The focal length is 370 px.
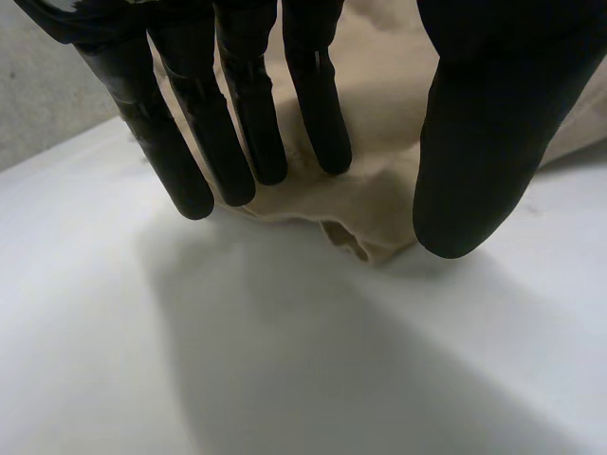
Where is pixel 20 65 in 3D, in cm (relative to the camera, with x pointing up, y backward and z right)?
(22.0, -49.3, -37.9)

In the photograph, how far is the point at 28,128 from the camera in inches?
20.43

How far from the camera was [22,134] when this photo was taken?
517 mm

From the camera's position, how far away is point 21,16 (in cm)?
47.8

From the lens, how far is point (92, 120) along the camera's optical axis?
55.6cm

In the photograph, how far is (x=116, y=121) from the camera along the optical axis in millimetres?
543

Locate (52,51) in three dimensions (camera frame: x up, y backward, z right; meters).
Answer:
(0.246, -0.505, -0.345)

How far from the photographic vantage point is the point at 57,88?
0.52 meters

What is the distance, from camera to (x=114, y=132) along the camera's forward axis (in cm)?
50.5

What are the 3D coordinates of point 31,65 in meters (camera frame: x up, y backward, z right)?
(0.223, -0.498, -0.368)

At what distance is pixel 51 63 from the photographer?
0.51m

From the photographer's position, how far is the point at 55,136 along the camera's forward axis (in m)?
0.54
